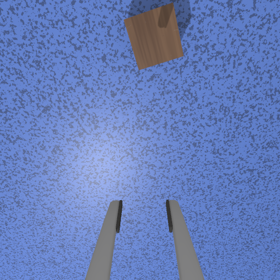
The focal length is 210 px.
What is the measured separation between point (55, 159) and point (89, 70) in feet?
0.466

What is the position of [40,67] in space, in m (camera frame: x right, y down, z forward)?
(-0.117, -0.086, 0.249)

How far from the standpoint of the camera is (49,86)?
26.0 cm

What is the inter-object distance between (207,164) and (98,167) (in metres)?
0.165

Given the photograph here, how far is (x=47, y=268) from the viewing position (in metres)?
0.437

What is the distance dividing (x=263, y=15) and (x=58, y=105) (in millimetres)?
260

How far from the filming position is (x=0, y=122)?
28.3 cm

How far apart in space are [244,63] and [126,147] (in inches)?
7.31

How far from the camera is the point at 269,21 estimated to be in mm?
224

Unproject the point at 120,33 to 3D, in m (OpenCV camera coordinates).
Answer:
(-0.022, -0.118, 0.231)

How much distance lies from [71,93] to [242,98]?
219 mm

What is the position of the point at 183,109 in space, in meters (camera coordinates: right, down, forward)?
(0.058, -0.040, 0.272)

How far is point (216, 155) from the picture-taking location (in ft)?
1.001

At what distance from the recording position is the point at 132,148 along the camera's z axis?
301 millimetres

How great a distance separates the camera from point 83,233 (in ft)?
1.269

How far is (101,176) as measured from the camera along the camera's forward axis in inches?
12.78

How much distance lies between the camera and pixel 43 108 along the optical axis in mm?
273
